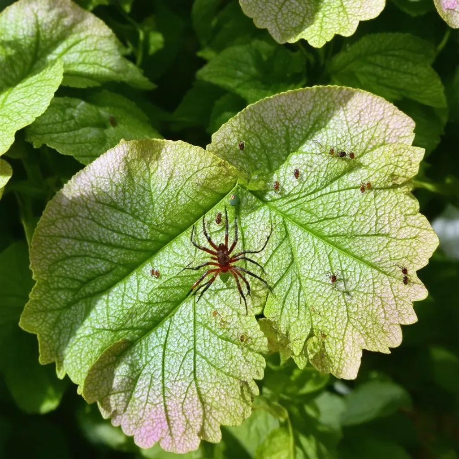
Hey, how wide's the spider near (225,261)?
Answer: 1.9 cm
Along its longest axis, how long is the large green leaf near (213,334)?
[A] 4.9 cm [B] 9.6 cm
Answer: [B] 9.6 cm
